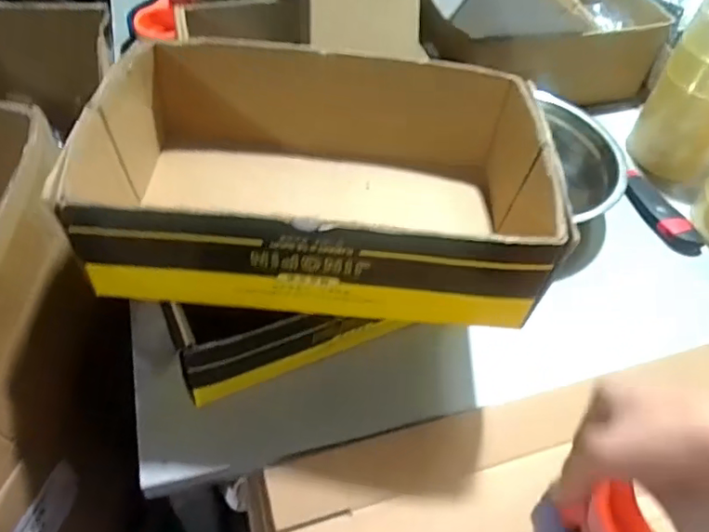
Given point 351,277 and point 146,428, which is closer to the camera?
point 351,277

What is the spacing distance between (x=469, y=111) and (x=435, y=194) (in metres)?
0.09

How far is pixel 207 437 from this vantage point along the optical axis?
502 mm

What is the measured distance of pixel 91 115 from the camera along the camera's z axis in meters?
0.43

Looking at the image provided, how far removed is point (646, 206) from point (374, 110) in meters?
0.38

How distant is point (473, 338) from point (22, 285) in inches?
16.97

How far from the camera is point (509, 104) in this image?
0.53 metres

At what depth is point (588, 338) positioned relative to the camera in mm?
642

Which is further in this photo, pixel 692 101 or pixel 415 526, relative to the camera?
pixel 692 101

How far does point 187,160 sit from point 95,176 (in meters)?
0.14

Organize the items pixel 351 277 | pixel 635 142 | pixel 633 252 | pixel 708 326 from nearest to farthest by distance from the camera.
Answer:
pixel 351 277 → pixel 708 326 → pixel 633 252 → pixel 635 142

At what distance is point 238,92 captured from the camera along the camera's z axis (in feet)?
1.81

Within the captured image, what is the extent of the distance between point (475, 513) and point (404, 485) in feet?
0.21

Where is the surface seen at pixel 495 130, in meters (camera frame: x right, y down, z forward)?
(0.137, -0.131, 0.560)

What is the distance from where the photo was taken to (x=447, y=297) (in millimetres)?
452

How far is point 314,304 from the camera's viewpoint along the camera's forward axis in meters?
0.45

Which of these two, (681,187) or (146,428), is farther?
(681,187)

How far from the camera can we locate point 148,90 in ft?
1.70

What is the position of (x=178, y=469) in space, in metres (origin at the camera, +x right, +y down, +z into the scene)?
(-0.150, 0.173, 0.486)

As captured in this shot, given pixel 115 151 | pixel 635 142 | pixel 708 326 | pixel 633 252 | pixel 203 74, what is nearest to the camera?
pixel 115 151

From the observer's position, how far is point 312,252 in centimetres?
40.7

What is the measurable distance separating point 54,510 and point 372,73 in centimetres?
50.0

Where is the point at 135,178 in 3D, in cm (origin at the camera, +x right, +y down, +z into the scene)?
(-19.6, -7.8, 50.9)
